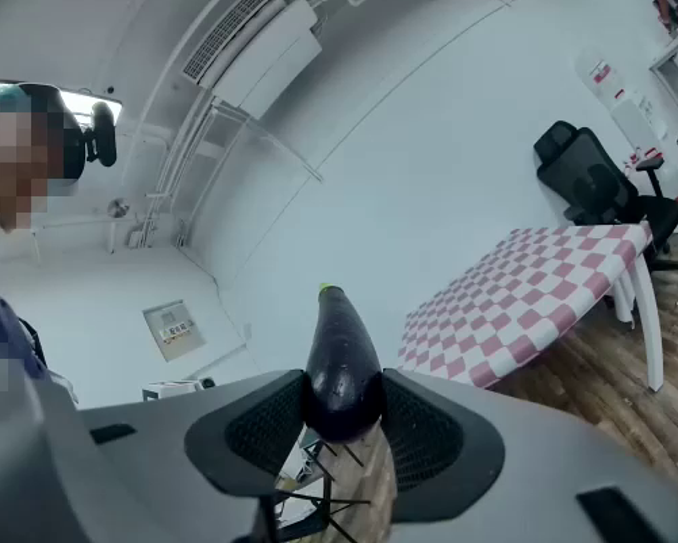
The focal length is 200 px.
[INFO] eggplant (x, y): (343, 366)
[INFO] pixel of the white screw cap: White screw cap not found.
